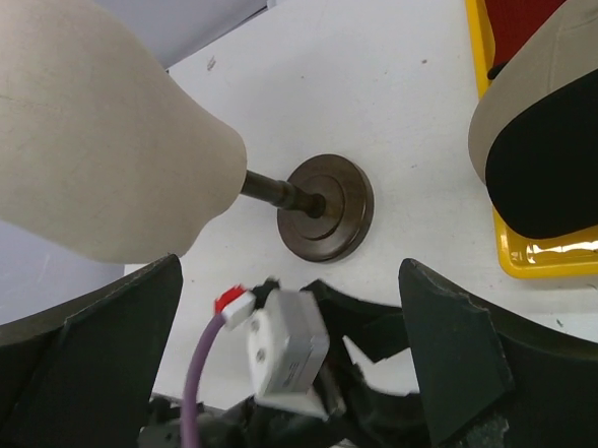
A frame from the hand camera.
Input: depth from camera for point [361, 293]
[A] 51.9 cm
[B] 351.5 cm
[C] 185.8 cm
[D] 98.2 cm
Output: [A] 51.9 cm
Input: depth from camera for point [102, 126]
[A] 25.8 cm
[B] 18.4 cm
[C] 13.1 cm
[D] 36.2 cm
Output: [A] 25.8 cm
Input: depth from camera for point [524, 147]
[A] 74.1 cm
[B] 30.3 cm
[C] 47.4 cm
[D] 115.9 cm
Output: [B] 30.3 cm
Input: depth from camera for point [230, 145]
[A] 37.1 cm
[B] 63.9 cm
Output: [A] 37.1 cm
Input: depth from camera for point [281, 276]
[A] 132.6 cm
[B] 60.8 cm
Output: [B] 60.8 cm
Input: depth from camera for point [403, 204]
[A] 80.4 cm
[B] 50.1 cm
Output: [B] 50.1 cm
